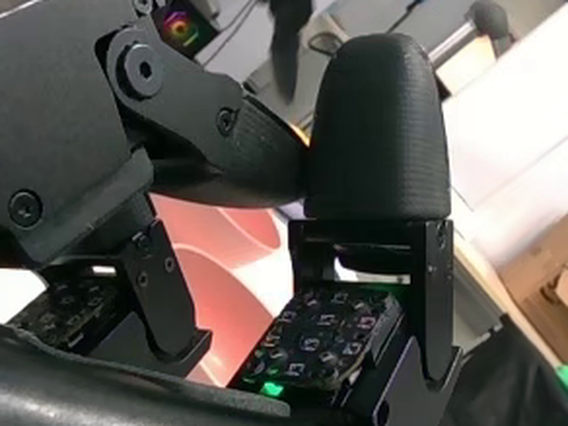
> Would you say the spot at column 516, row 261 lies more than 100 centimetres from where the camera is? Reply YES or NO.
YES
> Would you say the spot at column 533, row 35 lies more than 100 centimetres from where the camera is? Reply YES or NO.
YES
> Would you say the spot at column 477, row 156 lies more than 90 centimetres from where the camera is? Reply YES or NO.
YES
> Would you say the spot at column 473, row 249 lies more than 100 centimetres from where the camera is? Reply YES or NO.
YES
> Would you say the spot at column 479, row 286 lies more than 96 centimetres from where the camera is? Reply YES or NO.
YES
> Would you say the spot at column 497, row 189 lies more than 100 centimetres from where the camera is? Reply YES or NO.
YES
